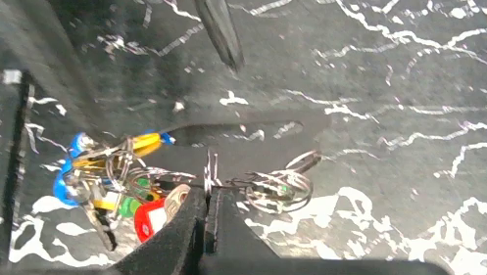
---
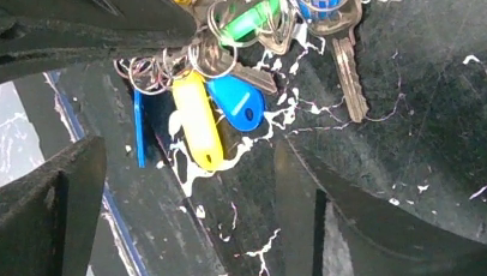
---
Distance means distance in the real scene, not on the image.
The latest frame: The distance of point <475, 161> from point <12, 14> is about 15.3cm.
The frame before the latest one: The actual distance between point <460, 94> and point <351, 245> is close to 12.1cm.
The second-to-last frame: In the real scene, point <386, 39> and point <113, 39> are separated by 18.1cm, point to point.
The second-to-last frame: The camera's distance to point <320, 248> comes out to 25.0cm.
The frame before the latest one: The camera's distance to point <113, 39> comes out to 28.2cm.
